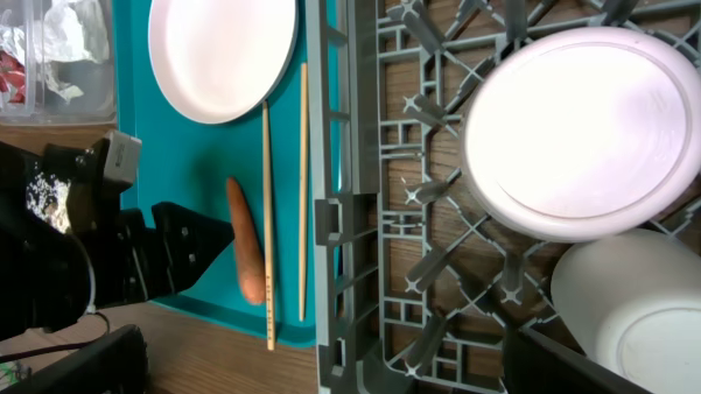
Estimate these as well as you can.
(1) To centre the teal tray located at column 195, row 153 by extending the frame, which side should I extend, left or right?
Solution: Left.
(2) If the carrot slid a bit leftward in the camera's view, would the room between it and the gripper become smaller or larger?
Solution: Larger.
